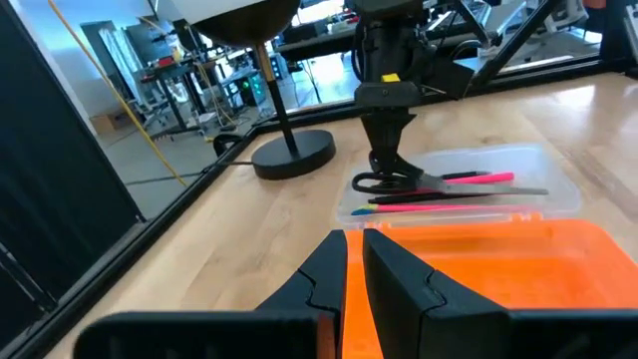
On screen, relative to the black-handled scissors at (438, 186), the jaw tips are lower.
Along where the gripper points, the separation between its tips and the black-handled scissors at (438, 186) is 24.8 cm.
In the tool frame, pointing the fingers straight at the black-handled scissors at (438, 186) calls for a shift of 12.2 cm to the right and 7.4 cm down.
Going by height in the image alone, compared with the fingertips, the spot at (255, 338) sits lower.
